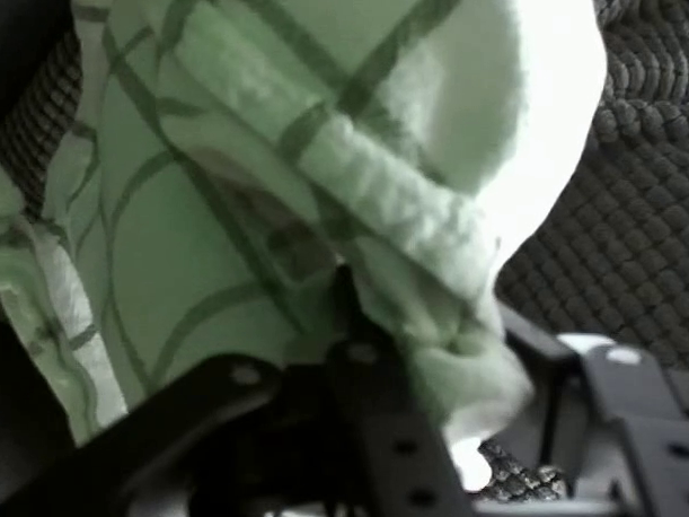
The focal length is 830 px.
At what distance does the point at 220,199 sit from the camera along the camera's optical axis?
0.156 m

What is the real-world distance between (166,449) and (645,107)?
0.382 m

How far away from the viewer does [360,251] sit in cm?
13.6

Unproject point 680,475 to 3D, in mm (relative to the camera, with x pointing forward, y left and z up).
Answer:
(97, -37, -24)

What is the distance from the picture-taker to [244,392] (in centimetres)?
11.4

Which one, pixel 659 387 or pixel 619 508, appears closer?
pixel 619 508

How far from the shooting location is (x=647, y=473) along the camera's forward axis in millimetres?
97

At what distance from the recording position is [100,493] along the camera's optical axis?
0.305ft

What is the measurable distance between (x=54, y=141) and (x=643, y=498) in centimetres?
44.0

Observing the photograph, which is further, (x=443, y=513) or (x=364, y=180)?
(x=364, y=180)

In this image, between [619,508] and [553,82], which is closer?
[619,508]

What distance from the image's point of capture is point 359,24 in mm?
130

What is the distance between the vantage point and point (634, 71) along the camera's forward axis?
1.443 ft

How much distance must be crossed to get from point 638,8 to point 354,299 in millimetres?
384

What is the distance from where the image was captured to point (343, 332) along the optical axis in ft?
0.498

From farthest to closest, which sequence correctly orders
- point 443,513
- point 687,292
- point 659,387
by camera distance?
point 687,292 > point 659,387 > point 443,513

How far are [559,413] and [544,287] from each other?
328mm

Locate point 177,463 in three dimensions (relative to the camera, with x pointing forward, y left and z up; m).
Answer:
(0.100, 0.020, -0.025)

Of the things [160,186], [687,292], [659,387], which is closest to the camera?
[659,387]

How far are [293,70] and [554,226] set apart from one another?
31.7 cm

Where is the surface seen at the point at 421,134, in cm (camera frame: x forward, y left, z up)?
(13.5, -1.2, 2.0)

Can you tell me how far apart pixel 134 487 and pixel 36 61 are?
46.1 cm

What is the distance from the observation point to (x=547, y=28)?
13.3 cm
